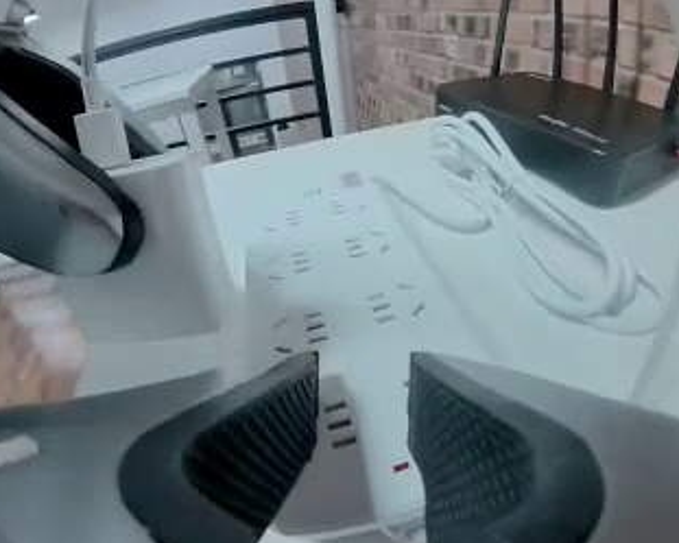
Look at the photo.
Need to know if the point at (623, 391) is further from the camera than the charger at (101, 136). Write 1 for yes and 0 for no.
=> 1
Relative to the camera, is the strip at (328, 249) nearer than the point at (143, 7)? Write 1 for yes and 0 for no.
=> 1
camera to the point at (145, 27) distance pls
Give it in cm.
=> Approximately 350.7 cm.
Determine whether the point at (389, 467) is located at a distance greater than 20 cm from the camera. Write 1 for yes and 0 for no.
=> 0
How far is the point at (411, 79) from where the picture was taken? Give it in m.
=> About 0.888 m.
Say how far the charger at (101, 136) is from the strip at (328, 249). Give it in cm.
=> About 11.8 cm, straight-line.
